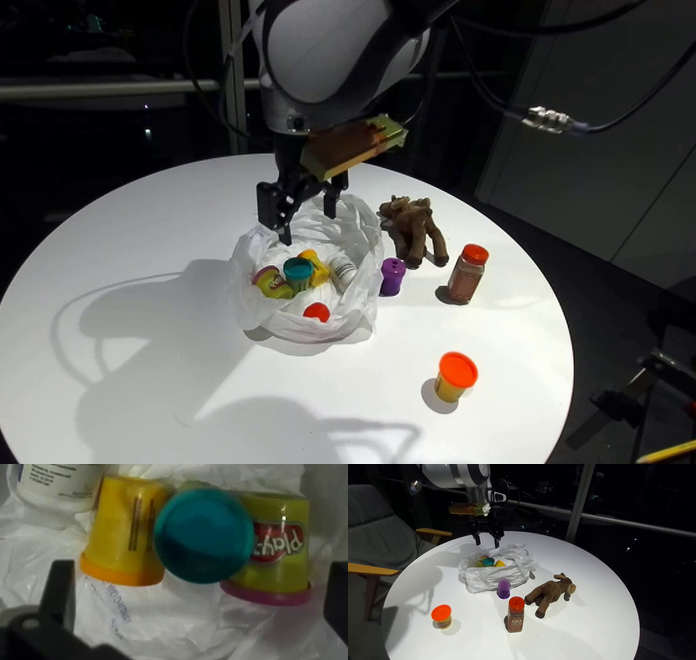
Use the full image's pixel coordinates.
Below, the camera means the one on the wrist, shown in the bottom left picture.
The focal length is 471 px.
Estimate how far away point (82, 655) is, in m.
0.095
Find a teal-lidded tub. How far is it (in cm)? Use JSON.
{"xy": [203, 535], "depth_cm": 24.3}
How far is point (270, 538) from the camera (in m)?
0.253
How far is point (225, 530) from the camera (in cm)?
24.0
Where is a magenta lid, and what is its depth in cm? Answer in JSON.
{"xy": [268, 594], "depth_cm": 25.3}
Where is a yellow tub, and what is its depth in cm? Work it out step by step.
Position in the image: (129, 526)
Edge pixels: (120, 585), (132, 477)
Apparent span = √((132 − 120)² + (585 − 477)²) = 109 px
True span ≈ 5.9 cm
Distance from the camera = focal length × true span / apparent span = 471 × 5.9 / 109 = 25.5 cm
